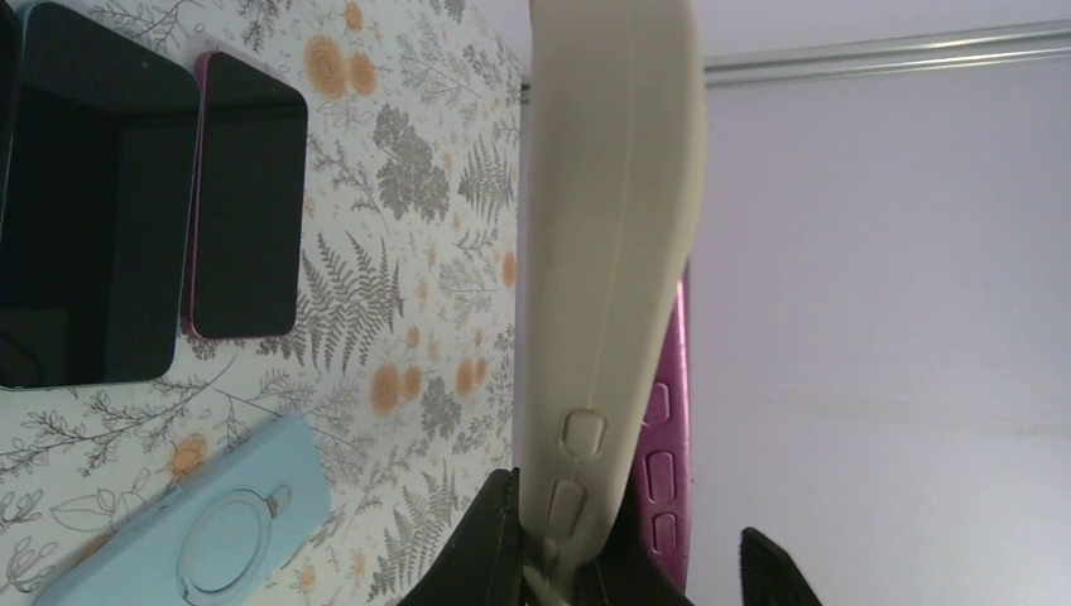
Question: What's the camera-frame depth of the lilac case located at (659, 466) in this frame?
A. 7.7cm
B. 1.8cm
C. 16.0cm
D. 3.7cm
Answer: A

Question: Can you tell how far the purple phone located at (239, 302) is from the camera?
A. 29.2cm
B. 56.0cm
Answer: A

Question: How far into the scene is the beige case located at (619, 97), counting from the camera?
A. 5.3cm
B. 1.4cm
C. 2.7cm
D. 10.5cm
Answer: A

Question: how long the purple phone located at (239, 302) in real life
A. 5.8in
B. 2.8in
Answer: A

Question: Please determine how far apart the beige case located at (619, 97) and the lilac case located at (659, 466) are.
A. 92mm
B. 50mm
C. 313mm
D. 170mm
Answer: B

